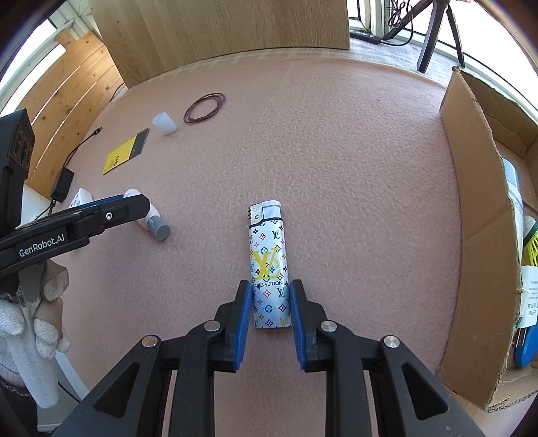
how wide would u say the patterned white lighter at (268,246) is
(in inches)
0.9 in
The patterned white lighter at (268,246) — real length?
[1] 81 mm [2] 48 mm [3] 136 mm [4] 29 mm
1
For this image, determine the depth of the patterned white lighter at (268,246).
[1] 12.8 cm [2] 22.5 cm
1
